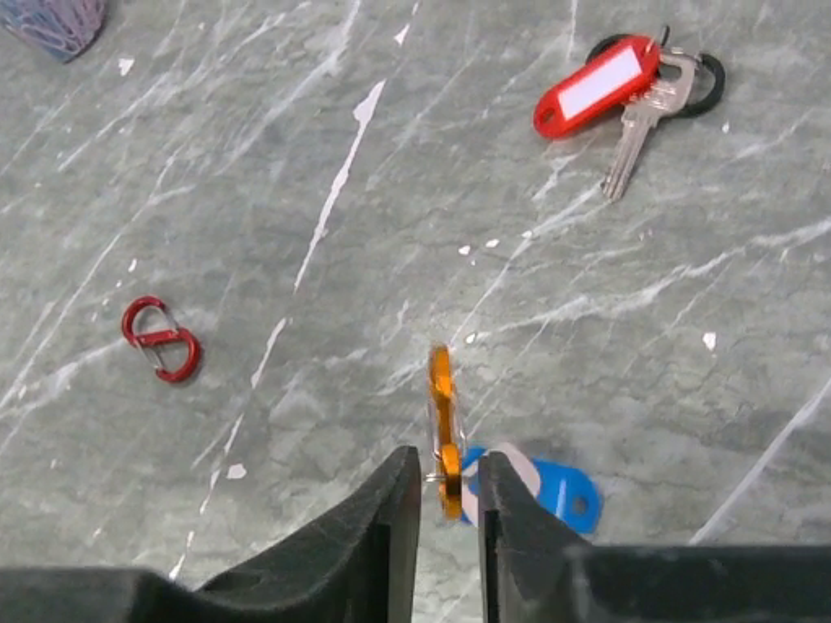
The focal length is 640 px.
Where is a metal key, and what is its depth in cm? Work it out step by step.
Pixel: (665, 98)
Opposite edges: (601, 184), (690, 55)
Apparent span = sqrt((690 - 601)^2 + (184 - 55)^2) = 157 px
True span: about 5.1 cm
Distance from the camera = focal length * true span / apparent span = 640 * 5.1 / 157 = 20.8 cm
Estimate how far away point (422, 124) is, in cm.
26.2
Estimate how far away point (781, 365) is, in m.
0.185
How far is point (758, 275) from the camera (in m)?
0.195
